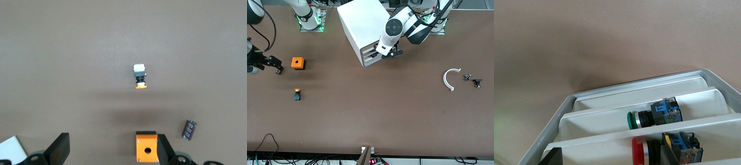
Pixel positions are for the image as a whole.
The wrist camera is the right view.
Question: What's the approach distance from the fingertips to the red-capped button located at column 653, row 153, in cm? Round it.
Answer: 2 centimeters.

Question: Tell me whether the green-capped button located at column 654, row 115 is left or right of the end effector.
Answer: Right.

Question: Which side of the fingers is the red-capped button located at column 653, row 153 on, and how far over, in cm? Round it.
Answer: 4 centimeters right.

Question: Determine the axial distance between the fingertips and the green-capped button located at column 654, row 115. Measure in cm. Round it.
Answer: 8 centimeters.

